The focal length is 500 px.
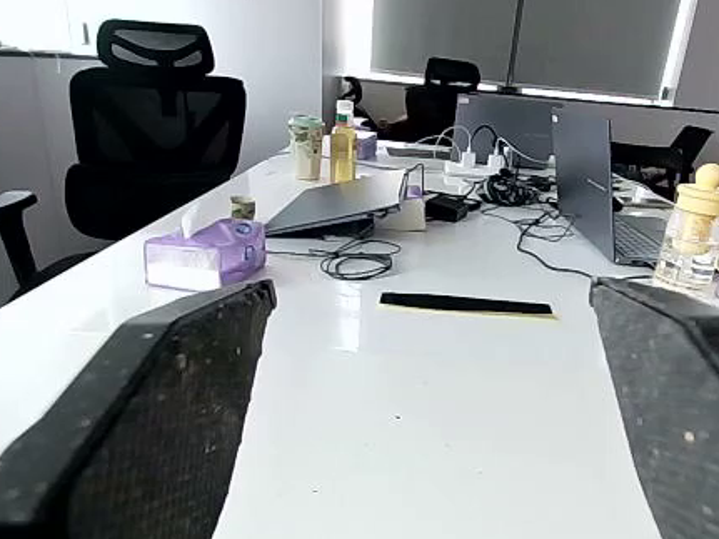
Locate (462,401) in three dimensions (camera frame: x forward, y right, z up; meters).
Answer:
(0.438, 0.091, -0.116)

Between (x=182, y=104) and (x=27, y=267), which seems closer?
(x=27, y=267)

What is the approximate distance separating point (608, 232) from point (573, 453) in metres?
0.508

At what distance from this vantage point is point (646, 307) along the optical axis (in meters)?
0.074

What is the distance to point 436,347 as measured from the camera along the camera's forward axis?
20.55 inches

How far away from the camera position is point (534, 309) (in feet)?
2.030

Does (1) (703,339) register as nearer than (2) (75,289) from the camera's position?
Yes

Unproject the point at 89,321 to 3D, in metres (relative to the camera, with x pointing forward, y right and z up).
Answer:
(0.546, -0.267, -0.051)

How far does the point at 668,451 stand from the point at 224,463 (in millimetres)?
66

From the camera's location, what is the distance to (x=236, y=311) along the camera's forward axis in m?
0.088

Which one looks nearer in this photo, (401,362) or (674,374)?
(674,374)

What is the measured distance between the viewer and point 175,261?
2.008 ft

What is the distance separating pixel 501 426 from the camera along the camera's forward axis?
16.06 inches

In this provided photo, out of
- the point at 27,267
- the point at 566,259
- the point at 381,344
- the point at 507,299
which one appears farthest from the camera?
the point at 27,267

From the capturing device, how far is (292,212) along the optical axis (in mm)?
889

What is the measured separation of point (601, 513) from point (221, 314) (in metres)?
0.346

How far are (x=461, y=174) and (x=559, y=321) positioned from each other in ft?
2.541

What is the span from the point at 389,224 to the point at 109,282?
1.438 feet

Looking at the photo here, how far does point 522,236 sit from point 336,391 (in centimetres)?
57.9

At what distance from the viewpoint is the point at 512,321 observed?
0.588 meters

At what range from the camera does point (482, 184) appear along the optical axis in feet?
3.742

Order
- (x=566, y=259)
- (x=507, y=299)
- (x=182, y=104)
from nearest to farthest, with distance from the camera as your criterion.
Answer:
(x=507, y=299) < (x=566, y=259) < (x=182, y=104)

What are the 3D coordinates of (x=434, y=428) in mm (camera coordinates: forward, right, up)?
(404, 61, -127)
